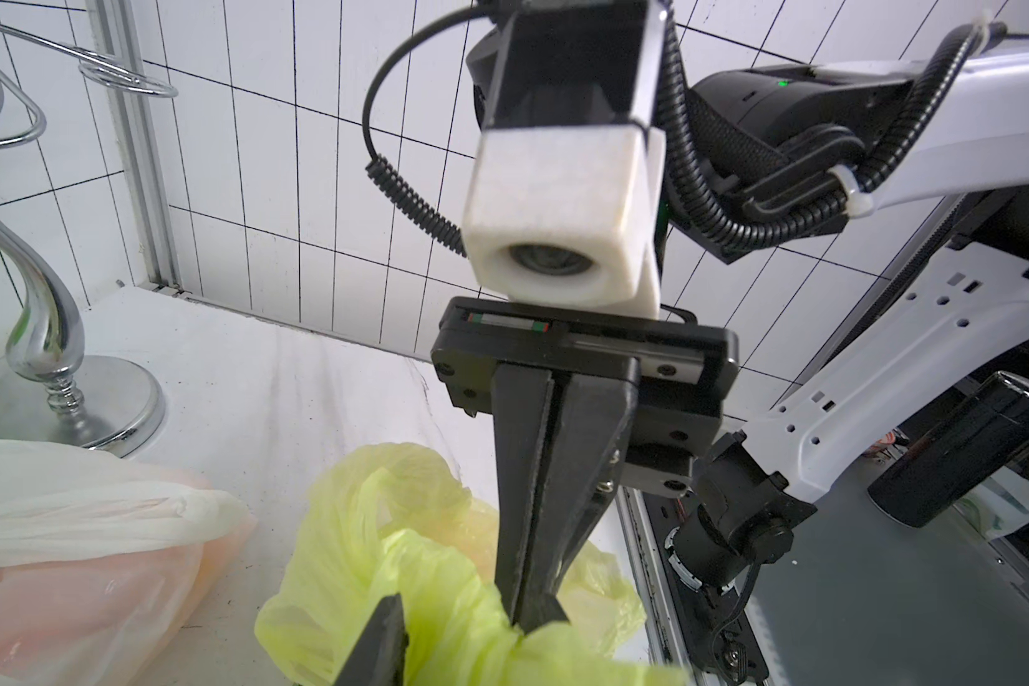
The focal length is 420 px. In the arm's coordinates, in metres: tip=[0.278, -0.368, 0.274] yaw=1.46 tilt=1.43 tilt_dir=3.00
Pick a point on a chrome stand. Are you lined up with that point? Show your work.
Chrome stand: at (41, 310)
Where the gripper would land if lowered vertically: below the image
Gap right in the image ~ -0.326 m
Gap up in the image ~ 0.264 m
Image right, in the arm's axes = (cos(yaw), sin(yaw)) = (cos(1.46), sin(1.46)) = (0.111, 0.994)
Image up, in the arm's axes = (-sin(yaw), cos(yaw)) = (-0.994, 0.111)
Move = gap right * image right + gap up * image up = -0.326 * (0.111, 0.994) + 0.264 * (-0.994, 0.111) = (-0.299, -0.295) m
Target = tip + move = (0.278, -0.368) + (-0.299, -0.295) = (-0.021, -0.663) m
Distance to move = sqrt((-0.299)**2 + (-0.295)**2) = 0.420 m
Lined up (within 0.02 m)? 0.420 >= 0.02, so no
